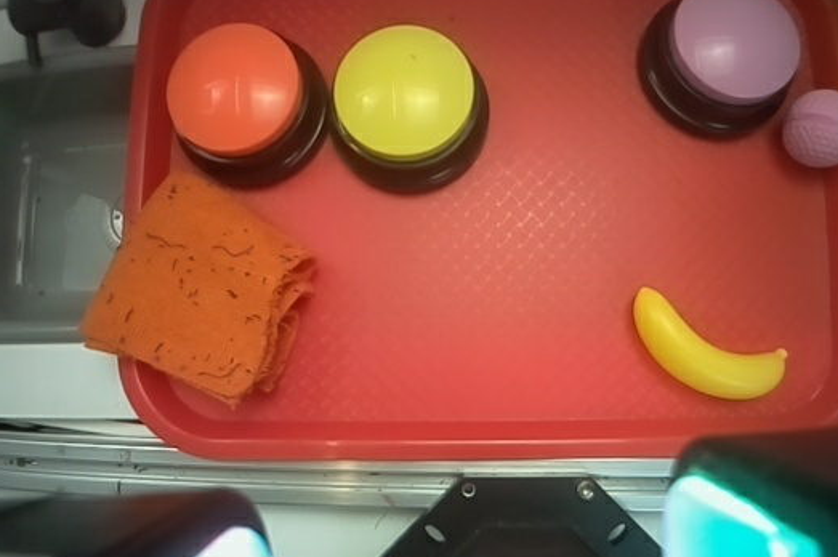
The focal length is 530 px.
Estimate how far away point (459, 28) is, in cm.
32.1
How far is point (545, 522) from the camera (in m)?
0.285
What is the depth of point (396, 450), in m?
0.298
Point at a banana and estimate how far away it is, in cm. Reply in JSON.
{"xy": [707, 352], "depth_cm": 29.9}
